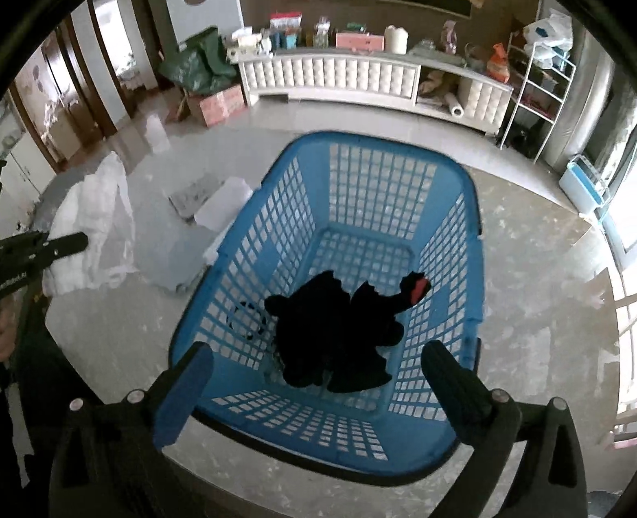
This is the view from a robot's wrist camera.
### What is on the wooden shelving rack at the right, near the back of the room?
The rack is white, not wooden; a white plastic bag is on top.

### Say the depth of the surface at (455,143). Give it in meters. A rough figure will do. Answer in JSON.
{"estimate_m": 1.14}

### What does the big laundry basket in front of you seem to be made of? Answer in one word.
Plastic

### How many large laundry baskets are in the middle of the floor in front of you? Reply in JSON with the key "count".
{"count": 1}

